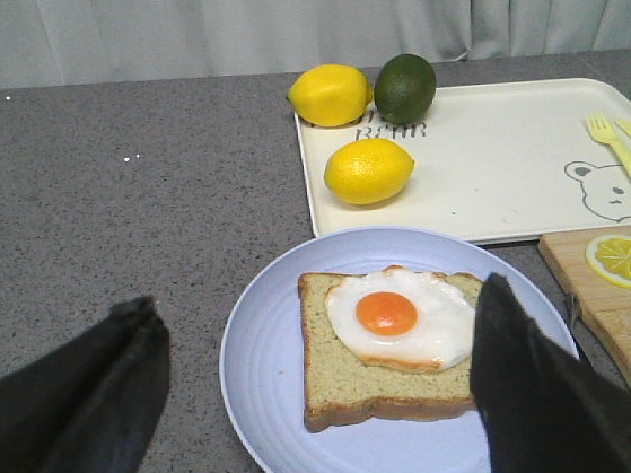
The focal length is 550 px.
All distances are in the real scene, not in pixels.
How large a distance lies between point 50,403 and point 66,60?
2.331ft

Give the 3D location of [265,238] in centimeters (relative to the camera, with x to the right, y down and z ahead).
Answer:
(-4.3, 0.2, 48.1)

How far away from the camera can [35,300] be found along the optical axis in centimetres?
43.4

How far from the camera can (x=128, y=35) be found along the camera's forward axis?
0.670 metres

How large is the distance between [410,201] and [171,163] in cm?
24.8

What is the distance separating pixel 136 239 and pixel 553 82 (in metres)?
0.516

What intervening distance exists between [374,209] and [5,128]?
43.2 cm

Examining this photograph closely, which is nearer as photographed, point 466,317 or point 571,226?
point 466,317

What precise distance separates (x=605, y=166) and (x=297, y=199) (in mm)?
308

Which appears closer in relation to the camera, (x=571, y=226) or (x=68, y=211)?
(x=571, y=226)

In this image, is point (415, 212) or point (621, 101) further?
point (621, 101)

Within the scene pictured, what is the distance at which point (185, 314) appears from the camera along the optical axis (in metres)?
0.420

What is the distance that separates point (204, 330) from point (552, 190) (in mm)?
342

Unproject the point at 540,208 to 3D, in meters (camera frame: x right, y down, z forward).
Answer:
(0.204, -0.026, 0.498)

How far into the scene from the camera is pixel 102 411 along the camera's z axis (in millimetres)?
81

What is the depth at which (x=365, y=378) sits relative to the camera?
34.5cm

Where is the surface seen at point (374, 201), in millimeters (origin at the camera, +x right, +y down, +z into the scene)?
(53, -31, 494)

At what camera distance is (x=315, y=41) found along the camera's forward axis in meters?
0.708

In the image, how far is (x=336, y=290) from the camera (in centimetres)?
39.2

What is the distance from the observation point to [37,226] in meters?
0.502

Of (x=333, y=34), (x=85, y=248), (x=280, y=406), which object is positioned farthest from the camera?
(x=333, y=34)

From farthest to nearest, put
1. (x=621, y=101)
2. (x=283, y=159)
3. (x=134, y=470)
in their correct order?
(x=621, y=101), (x=283, y=159), (x=134, y=470)

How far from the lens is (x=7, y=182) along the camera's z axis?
1.820 ft
